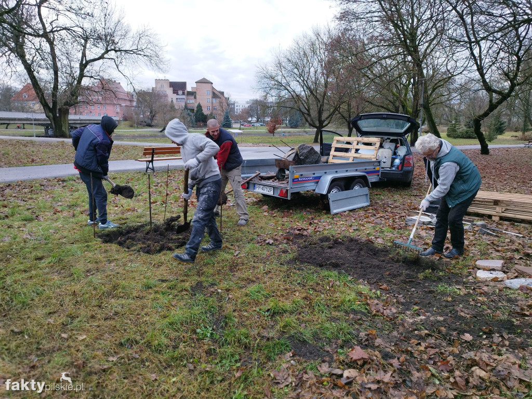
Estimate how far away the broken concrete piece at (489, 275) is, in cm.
431.2
